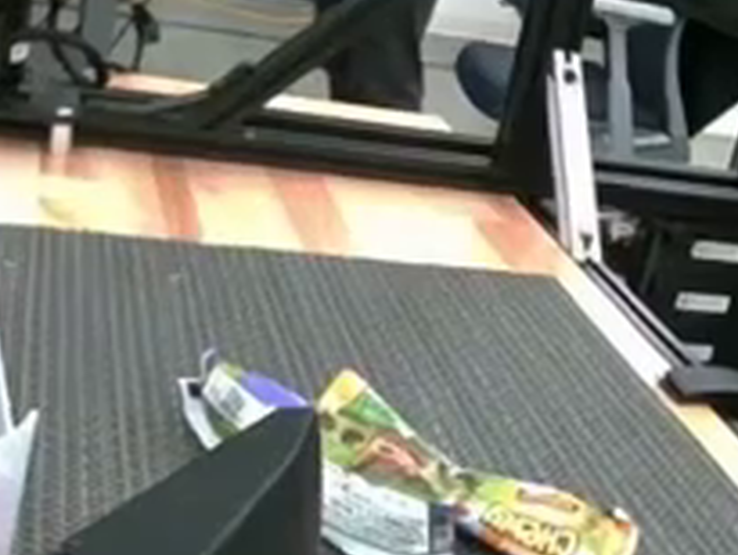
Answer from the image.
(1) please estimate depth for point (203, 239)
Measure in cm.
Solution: 64.5 centimetres
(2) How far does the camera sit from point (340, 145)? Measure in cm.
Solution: 80.1 centimetres
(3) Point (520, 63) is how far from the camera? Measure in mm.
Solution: 807 millimetres
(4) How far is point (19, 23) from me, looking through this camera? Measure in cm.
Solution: 71.8 centimetres
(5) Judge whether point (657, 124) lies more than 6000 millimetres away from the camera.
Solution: no
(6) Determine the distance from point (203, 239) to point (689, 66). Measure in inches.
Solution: 93.0 inches
